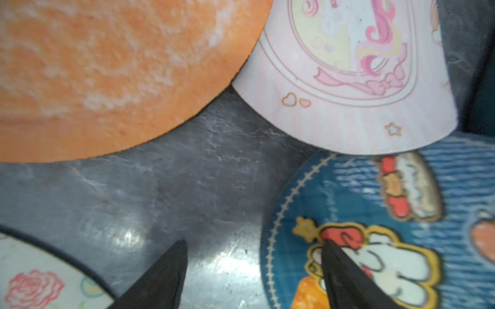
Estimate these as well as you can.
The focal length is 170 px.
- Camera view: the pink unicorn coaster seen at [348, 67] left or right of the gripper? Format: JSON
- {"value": "right"}
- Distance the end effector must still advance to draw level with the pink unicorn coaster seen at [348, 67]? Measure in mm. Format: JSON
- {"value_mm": 64}
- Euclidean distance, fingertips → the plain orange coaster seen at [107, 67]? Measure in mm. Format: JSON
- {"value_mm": 108}
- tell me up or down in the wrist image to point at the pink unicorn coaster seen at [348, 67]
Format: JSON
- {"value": "up"}
